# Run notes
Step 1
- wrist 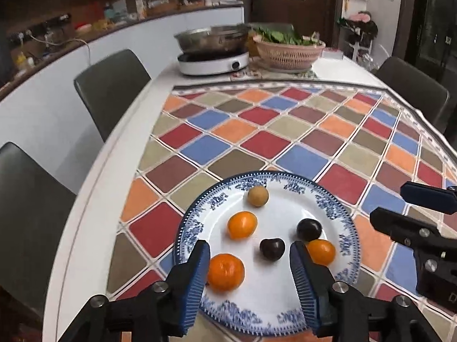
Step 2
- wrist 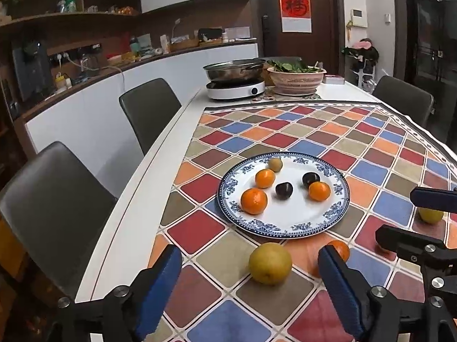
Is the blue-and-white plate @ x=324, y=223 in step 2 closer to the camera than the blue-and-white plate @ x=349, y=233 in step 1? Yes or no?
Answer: No.
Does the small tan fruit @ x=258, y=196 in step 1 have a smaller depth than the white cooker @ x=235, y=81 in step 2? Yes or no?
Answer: Yes.
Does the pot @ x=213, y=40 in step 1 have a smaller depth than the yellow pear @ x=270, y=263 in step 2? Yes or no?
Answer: No.
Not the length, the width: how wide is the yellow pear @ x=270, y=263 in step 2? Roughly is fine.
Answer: About 5 cm.
